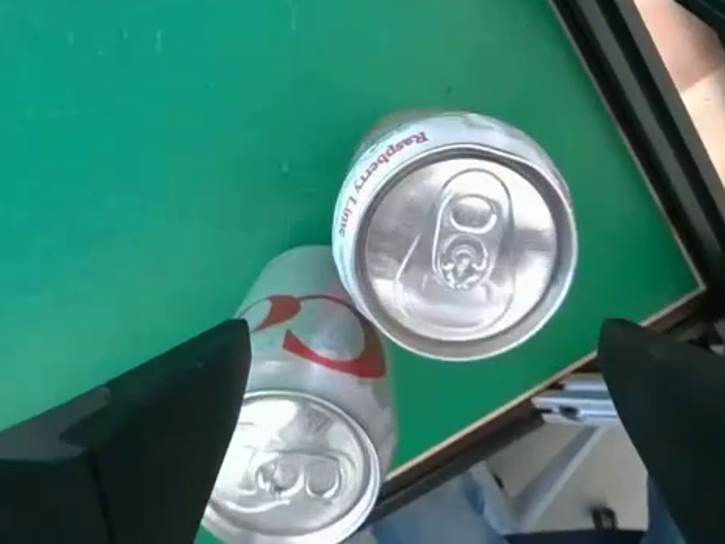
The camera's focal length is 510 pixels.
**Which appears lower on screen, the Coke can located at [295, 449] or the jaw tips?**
the Coke can located at [295, 449]

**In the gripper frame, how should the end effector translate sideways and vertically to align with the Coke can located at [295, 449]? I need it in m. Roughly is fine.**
0.04 metres to the left, 0.04 metres down

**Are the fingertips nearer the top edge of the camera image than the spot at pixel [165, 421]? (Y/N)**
Y

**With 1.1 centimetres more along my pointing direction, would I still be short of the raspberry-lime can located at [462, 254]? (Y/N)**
Y

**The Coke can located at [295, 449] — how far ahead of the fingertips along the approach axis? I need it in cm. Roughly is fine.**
approx. 2 centimetres

